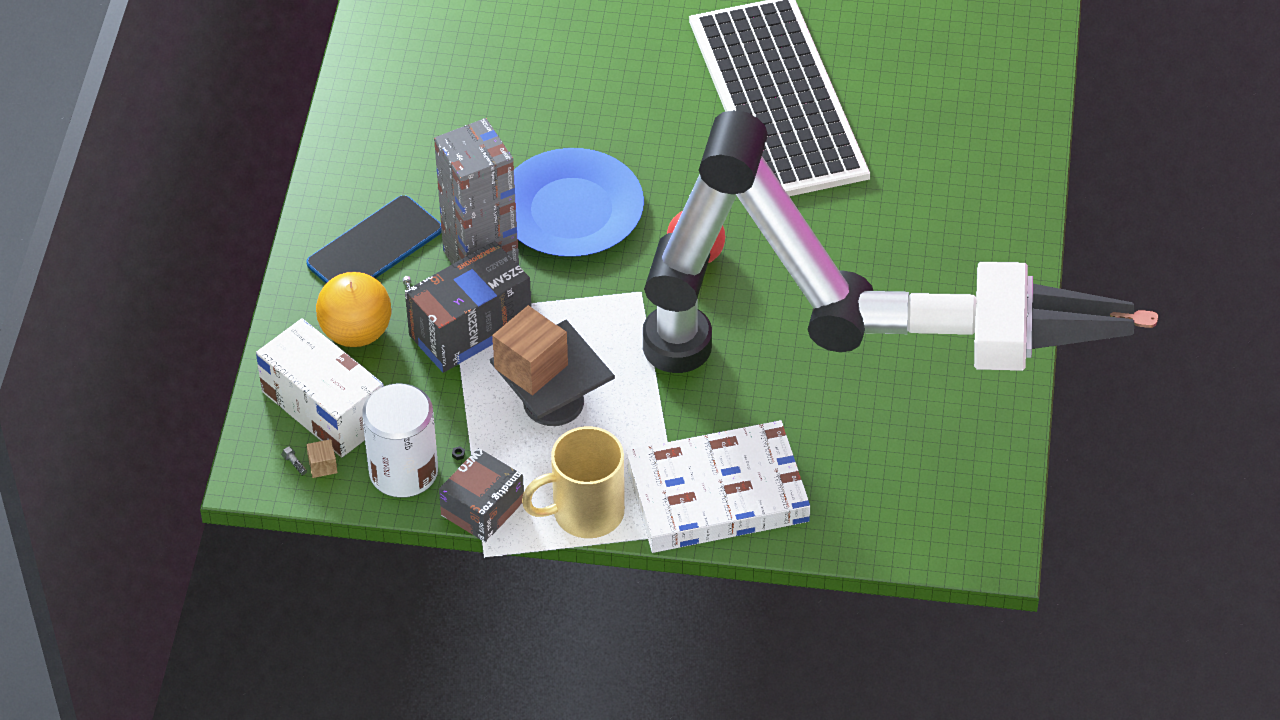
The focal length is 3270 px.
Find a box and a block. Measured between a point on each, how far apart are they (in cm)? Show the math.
Box: pixel (466, 305), depth ≈ 355.4 cm
Block: pixel (530, 350), depth ≈ 346.0 cm
Gap across the image ≈ 8.8 cm
Depth gap = 355.4 - 346.0 = 9.4 cm
Straight-line distance = sqrt(gap across the image^2 + depth gap^2) = sqrt(8.8^2 + 9.4^2) = 12.9 cm
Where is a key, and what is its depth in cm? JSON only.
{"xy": [1140, 318], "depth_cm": 339.2}
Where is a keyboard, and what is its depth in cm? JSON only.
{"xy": [782, 92], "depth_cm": 383.8}
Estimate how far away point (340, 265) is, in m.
3.686
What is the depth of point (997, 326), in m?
3.363
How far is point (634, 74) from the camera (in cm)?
388.1
